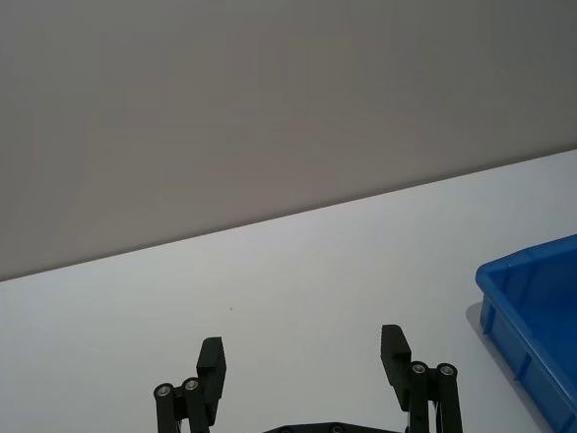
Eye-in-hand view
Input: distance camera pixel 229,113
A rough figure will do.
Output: 44 cm
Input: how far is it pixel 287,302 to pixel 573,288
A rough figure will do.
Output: 28 cm
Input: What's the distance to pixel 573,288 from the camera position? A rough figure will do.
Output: 36 cm
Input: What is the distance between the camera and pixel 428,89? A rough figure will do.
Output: 45 cm
